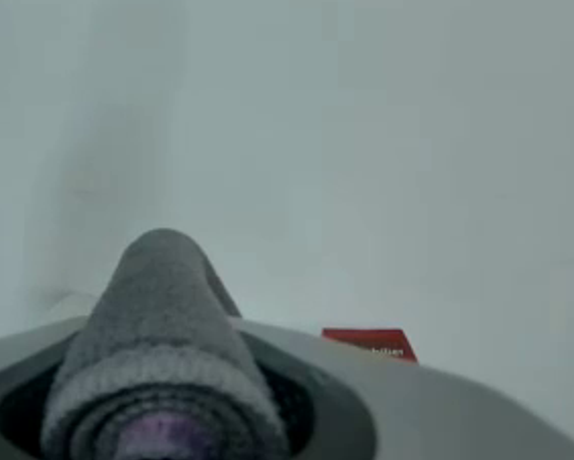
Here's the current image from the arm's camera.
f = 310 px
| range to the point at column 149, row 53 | 20.6 in |
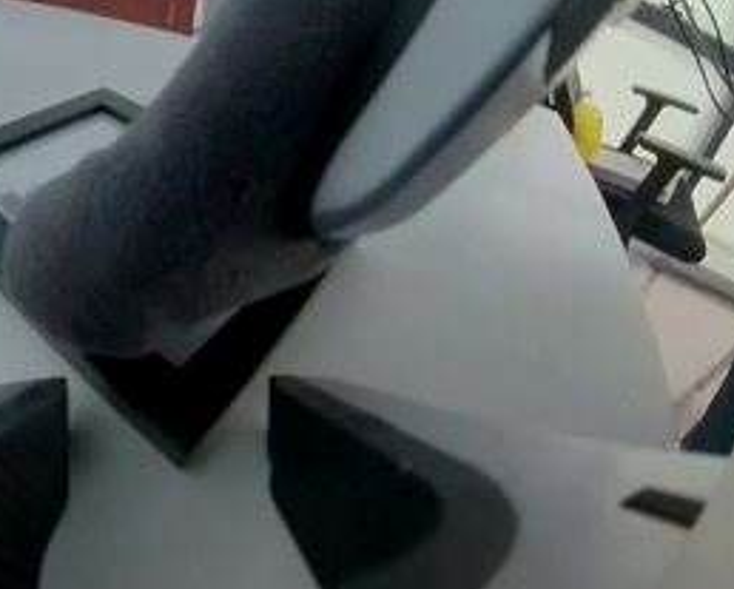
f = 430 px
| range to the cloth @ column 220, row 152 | 3.3 in |
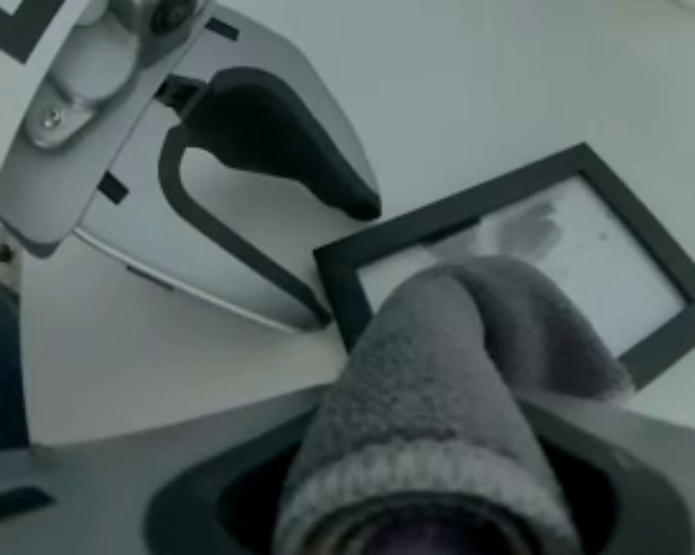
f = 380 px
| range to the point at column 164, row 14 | 3.8 in |
